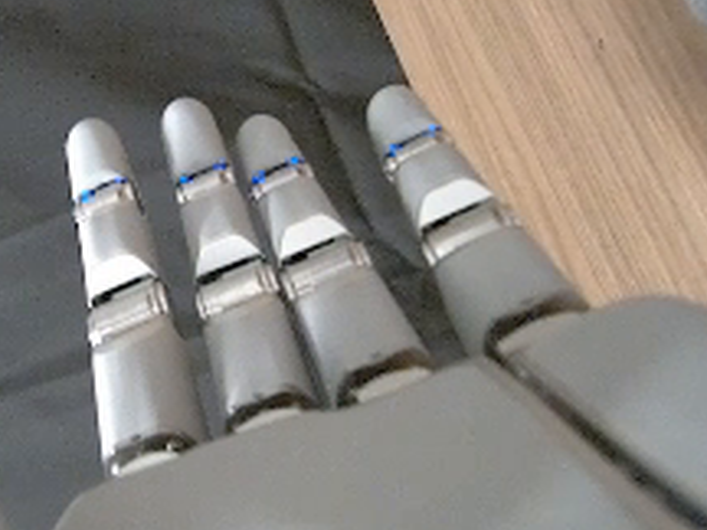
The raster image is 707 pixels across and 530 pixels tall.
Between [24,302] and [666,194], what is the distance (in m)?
0.336

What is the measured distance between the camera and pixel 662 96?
262 millimetres

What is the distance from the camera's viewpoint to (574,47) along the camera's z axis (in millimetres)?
296

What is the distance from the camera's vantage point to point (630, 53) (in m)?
0.270

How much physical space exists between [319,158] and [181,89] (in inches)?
3.77

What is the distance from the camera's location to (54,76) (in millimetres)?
446

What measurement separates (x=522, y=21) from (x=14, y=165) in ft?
0.999

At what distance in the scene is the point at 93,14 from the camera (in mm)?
455

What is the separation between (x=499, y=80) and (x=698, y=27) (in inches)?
4.69

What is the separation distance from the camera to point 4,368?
1.358 ft

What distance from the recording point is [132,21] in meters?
0.456

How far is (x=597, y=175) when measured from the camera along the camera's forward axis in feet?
1.011

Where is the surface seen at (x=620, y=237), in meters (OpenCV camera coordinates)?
(0.091, -0.010, 0.306)

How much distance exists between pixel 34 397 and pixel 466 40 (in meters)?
0.300

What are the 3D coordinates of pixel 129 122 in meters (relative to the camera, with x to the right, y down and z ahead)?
(-0.143, -0.084, 0.445)

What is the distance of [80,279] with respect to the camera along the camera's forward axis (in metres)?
0.426

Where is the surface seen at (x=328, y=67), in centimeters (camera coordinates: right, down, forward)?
(-1.9, -11.2, 45.7)
